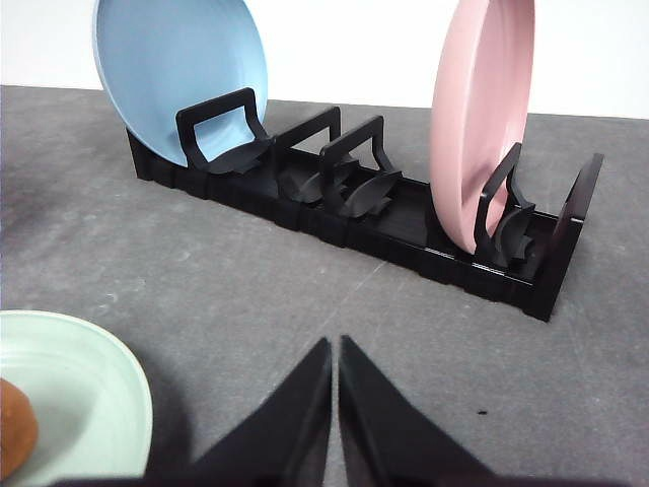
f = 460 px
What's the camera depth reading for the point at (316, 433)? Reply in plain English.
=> Seen from the camera, the point at (316, 433) lies at a depth of 8.7 cm.
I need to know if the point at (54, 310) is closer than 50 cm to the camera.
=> Yes.
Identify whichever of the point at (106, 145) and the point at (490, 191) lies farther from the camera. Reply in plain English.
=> Between the point at (106, 145) and the point at (490, 191), the greater distance from the camera belongs to the point at (106, 145).
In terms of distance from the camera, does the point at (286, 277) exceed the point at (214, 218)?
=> No.
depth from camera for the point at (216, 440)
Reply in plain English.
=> Seen from the camera, the point at (216, 440) lies at a depth of 23.0 cm.
